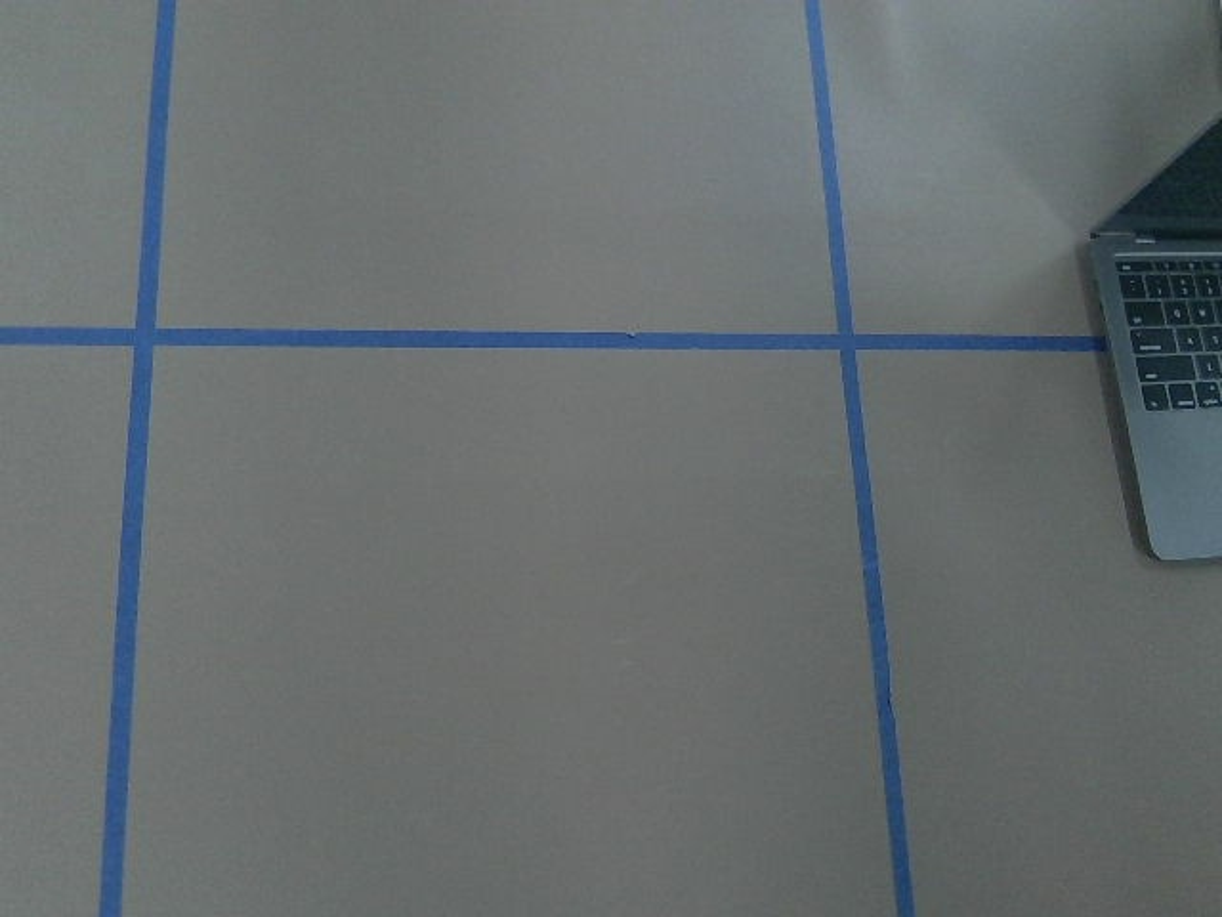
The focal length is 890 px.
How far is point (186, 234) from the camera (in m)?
0.494
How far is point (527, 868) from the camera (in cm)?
45.6
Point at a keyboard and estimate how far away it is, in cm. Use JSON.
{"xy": [1173, 297], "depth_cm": 57.7}
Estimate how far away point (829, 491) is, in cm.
52.1
